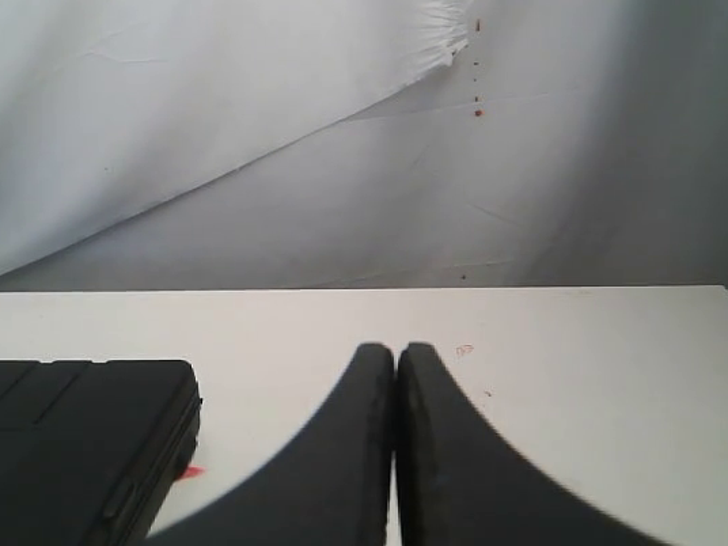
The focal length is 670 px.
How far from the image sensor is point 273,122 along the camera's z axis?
86.7 cm

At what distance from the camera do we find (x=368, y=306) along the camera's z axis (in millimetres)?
676

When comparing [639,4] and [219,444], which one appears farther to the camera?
[639,4]

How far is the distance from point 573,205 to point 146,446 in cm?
68.3

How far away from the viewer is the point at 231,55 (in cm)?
83.2

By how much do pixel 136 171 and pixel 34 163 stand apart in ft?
0.440

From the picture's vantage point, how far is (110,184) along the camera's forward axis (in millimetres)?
916

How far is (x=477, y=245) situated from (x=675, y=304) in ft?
1.078

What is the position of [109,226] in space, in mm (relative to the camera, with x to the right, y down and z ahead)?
(-352, -66, 941)

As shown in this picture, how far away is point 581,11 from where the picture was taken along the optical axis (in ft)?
2.620

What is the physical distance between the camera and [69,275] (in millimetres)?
989

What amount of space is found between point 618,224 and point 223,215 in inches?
21.55

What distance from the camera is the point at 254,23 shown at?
81.4cm

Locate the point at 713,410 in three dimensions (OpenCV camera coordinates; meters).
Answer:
(0.259, 0.102, 0.497)

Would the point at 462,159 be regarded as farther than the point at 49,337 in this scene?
Yes

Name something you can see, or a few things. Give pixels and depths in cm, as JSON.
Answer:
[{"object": "case", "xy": [63, 450], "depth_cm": 39.3}]

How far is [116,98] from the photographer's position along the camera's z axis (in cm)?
86.3

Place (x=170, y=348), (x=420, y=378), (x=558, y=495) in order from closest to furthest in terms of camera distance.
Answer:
(x=558, y=495) < (x=420, y=378) < (x=170, y=348)
